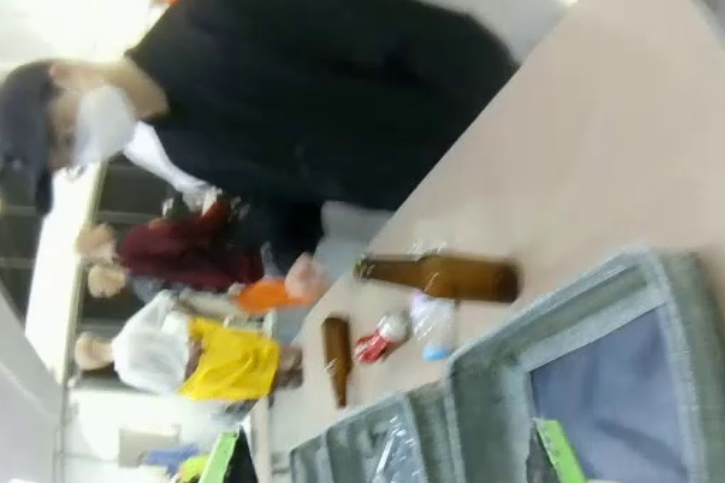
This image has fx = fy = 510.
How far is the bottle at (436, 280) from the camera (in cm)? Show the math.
True size ≈ 4.5 cm
Endpoints: (435, 296), (439, 254)
Size in pixels = √((439 − 435)² + (296 − 254)²) = 42 px
Distance from the camera = focal length × true size ÷ size in pixels = 510 × 4.5 ÷ 42 = 54.6 cm
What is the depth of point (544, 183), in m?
0.545
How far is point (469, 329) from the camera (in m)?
0.672
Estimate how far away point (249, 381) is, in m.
2.627
